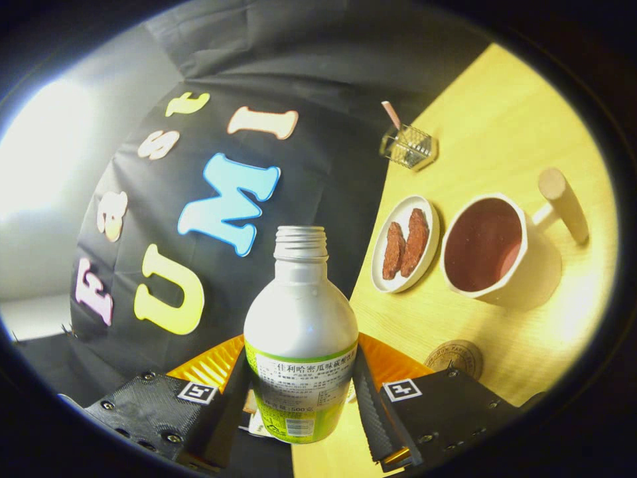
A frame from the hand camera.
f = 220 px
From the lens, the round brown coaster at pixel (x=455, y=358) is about 15.1cm away.
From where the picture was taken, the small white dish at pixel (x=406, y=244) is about 33.1cm away.
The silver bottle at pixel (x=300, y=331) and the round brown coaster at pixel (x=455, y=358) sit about 18.2cm from each other.
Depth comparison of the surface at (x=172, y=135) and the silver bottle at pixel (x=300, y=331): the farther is the surface at (x=172, y=135).
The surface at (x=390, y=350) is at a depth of 10.6cm.
